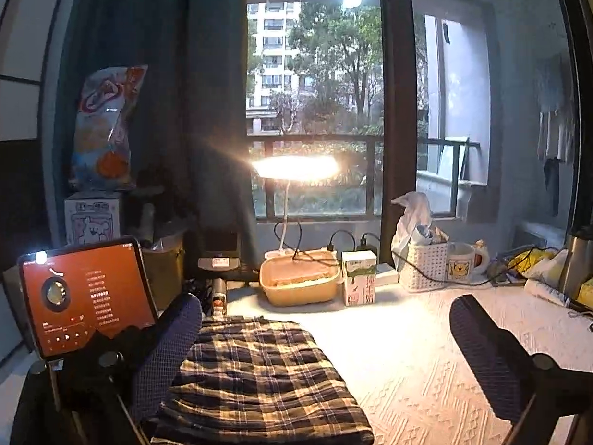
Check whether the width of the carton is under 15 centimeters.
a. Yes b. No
a
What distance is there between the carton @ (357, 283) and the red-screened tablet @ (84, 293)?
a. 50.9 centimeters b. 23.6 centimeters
a
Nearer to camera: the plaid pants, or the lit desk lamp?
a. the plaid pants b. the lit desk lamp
a
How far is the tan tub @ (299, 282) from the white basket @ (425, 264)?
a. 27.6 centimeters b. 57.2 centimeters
a
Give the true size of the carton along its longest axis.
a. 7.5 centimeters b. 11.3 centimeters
b
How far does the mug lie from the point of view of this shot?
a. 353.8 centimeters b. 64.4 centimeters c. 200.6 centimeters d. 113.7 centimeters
b
